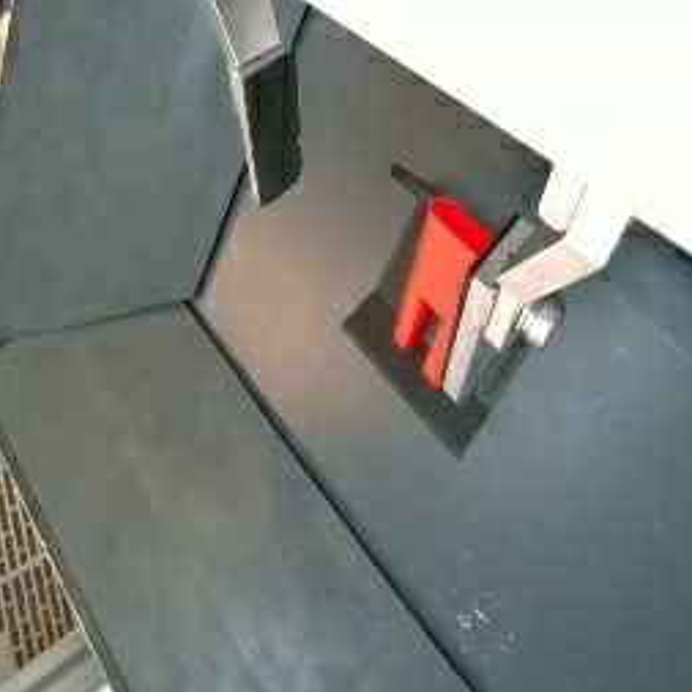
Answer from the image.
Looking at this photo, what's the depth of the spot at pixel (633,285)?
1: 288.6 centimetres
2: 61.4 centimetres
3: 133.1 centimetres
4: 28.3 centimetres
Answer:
4
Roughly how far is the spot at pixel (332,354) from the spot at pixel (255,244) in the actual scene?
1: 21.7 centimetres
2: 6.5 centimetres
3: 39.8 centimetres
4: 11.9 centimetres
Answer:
4
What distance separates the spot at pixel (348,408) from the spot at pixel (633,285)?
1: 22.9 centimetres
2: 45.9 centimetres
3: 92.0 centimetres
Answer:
1
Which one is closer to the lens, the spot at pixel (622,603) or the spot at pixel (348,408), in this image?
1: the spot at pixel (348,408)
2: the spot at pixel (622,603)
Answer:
2
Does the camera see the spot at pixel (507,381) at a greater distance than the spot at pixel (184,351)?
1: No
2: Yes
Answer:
1
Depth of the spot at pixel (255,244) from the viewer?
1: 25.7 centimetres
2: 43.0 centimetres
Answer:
2
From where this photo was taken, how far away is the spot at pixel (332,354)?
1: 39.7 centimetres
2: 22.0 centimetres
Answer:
1
